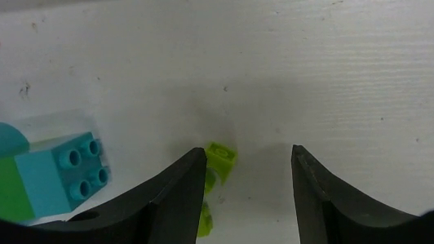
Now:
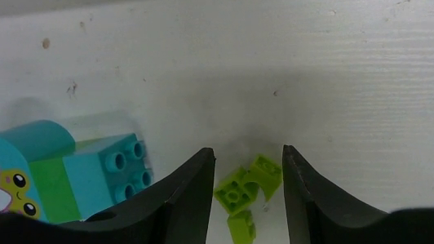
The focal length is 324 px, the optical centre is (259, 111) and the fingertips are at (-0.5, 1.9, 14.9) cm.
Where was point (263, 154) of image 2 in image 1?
[215, 141]
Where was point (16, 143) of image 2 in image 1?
out of view
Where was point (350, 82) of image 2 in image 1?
[295, 76]
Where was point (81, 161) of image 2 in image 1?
[34, 160]
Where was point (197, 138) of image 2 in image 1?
[154, 134]
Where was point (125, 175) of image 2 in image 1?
[80, 172]
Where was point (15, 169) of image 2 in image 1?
out of view
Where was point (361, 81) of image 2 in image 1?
[305, 75]
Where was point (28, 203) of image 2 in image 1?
out of view
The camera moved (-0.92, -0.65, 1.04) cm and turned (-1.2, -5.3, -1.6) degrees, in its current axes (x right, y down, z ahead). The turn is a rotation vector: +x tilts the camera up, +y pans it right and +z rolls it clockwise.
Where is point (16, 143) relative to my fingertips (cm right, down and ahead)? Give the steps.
Same point in image 1: out of view, so can't triangulate
Depth ≈ 15.1 cm
Right of the camera ≈ -11.5 cm
Down from the camera ≈ 1.5 cm
Offset = (right, down, depth) - fingertips = (-11.5, 1.5, 15.1) - (-0.5, 1.9, 14.9) = (-11.0, -0.4, 0.2) cm
Is that point where the fingertips would close? no
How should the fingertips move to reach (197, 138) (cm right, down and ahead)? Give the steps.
Same point in image 1: (154, 134)
Lens distortion: small
With the camera's turn undone = (154, 134) rotated by (1.2, 5.3, 1.6) degrees = (186, 124)
Parallax in y = 124 - 138 = -14 px
Pixels from centre = 124 - 111 = 13 px
Depth = (focal length × move down - pixels from centre × move ahead) / parallax = (324 × (-0.65) - 13 × 1.04) / (-14) = (-210.6 - 13.52) / (-14) = -224.12 / (-14) = 16.0 cm
Right of the camera = (x - centre x) × depth / focal length = (197 - 259) × 16.0 / 324 = -3.1 cm
Down from the camera = (y - centre y) × depth / focal length = (138 - 111) × 16.0 / 324 = 1.3 cm
Offset = (right, down, depth) - fingertips = (-3.1, 1.3, 16.0) - (-0.5, 1.9, 14.9) = (-2.6, -0.6, 1.1) cm
Is that point where the fingertips would close? maybe
